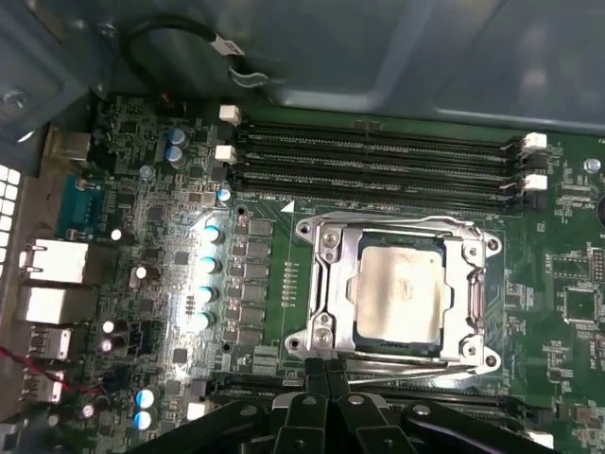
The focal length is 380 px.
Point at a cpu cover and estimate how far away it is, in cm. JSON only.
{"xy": [333, 284], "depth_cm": 17.7}
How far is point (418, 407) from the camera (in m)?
0.109
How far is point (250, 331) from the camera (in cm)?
17.5
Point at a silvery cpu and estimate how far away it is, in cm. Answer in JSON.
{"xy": [401, 289], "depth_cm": 17.5}
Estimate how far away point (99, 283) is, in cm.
17.1
